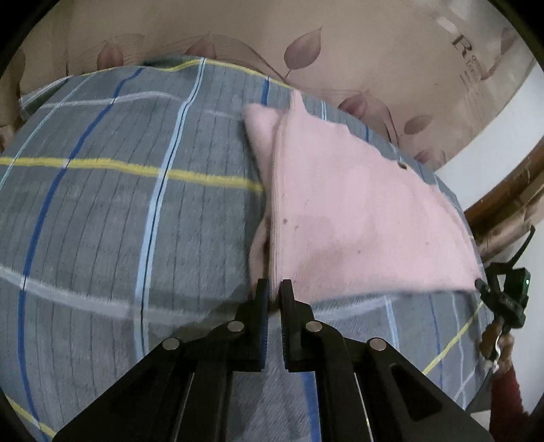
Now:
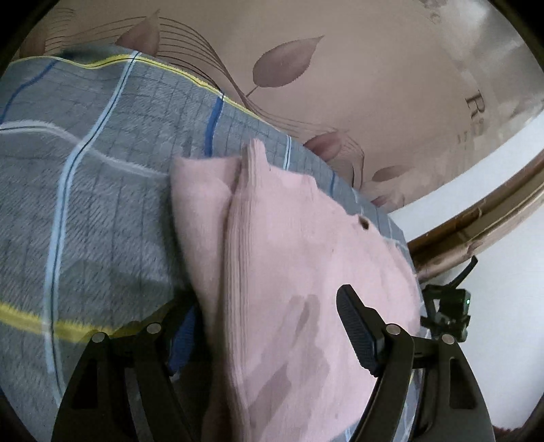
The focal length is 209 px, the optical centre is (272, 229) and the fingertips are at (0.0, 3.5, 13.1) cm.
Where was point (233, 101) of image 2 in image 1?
[276, 80]
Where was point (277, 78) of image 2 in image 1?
[303, 61]
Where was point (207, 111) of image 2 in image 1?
[260, 88]
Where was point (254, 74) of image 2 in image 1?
[286, 62]
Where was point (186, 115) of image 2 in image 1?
[246, 91]
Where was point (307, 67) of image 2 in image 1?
[320, 50]
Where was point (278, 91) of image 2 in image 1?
[306, 70]
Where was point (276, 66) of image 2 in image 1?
[299, 54]
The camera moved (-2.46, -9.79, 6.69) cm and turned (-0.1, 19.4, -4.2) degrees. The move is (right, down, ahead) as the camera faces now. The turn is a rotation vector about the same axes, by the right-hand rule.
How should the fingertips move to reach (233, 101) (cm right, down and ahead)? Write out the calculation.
Same point in image 1: (276, 80)
Lens distortion: too large to triangulate
Depth ≈ 19.1 cm
Right of the camera ≈ -4.2 cm
Down from the camera ≈ -13.8 cm
Offset = (right, down, depth) - fingertips = (-4.2, -13.8, 19.1) - (0.0, 3.5, 13.1) = (-4.2, -17.3, 6.0) cm
Between the fingers? no
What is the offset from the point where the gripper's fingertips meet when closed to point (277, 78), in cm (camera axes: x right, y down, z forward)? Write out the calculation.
Same point in image 1: (303, 61)
Lens distortion: too large to triangulate
Depth ≈ 19.2 cm
Right of the camera ≈ 0.6 cm
Down from the camera ≈ -17.2 cm
Offset = (right, down, depth) - fingertips = (0.6, -17.2, 19.2) - (0.0, 3.5, 13.1) = (0.6, -20.7, 6.1) cm
Between the fingers? no
